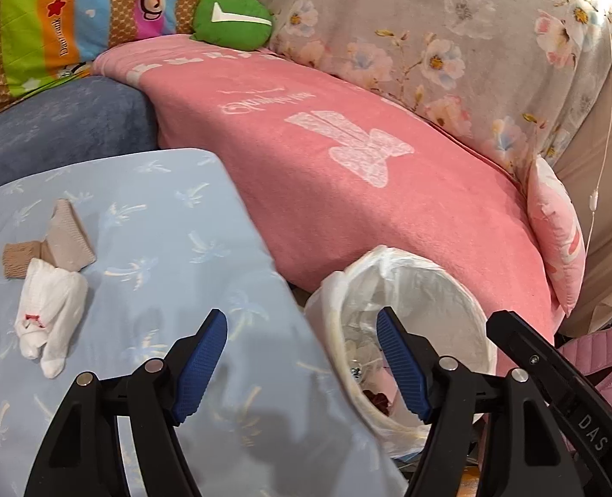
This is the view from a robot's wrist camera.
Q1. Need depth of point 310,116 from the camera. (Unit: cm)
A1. Roughly 47.5 centimeters.

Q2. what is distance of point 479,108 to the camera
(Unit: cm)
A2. 64.6 centimeters or so.

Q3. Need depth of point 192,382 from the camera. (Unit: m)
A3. About 0.074 meters.

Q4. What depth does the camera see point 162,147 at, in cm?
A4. Looks like 59.1 centimeters.

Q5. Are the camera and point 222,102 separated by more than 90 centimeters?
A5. no

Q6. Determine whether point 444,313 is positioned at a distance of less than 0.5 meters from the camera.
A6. yes

